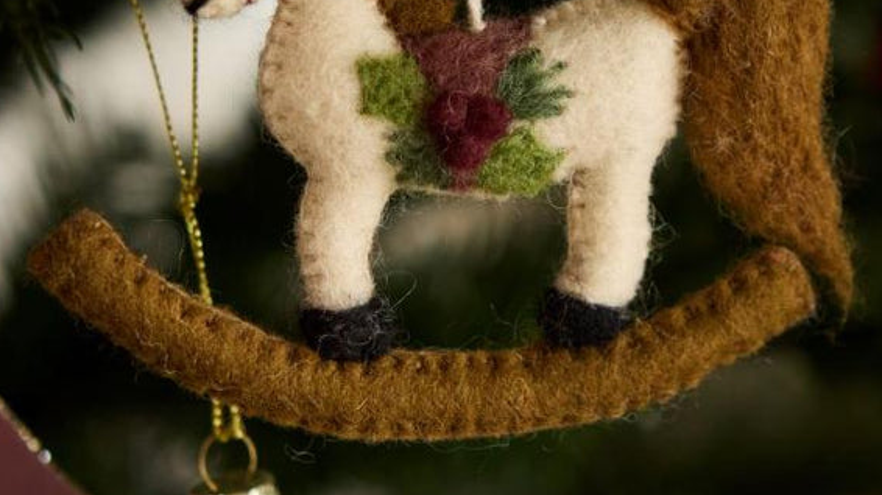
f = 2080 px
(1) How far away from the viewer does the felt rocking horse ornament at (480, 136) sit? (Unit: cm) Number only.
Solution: 29.0
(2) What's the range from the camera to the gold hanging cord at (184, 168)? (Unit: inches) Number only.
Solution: 13.4
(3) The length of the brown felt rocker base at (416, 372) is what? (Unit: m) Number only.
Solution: 0.113
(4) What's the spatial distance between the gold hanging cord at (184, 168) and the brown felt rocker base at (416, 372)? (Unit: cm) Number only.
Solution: 6.1
